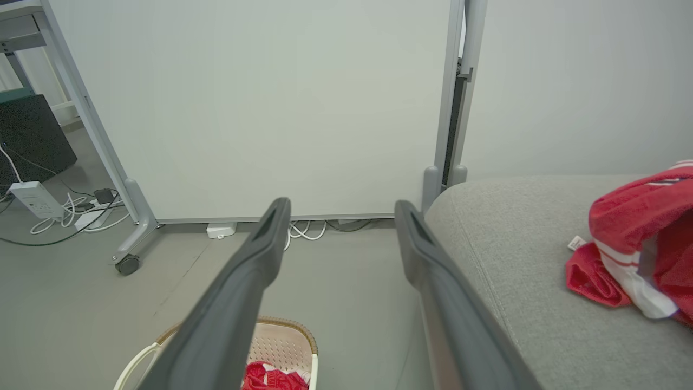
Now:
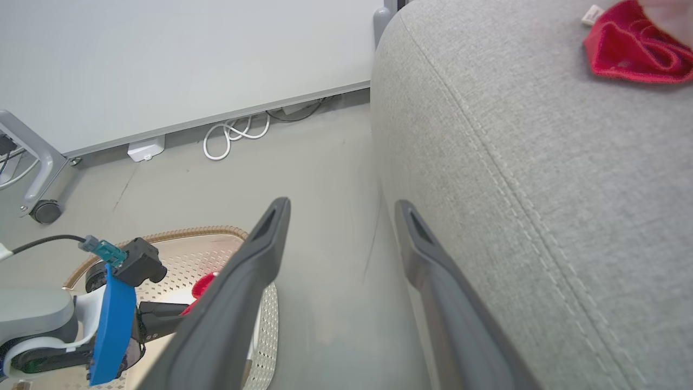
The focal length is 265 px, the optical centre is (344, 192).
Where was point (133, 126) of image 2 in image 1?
[221, 211]
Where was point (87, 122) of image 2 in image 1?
[188, 201]
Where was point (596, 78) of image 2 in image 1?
[570, 291]
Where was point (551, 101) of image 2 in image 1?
[543, 299]
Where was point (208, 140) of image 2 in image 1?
hidden
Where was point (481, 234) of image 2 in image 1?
hidden
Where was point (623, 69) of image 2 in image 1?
[585, 289]
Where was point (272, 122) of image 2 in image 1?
[327, 228]
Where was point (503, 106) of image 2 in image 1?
[514, 295]
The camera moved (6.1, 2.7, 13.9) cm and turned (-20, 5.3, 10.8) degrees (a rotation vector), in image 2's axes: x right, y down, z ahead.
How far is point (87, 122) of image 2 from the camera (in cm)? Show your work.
Match in image 1: (188, 201)
Lens distortion: too large to triangulate
Estimated depth ≈ 65.7 cm
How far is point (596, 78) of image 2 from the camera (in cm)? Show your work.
Match in image 1: (570, 291)
Lens distortion: too large to triangulate
Estimated depth ≈ 14.2 cm
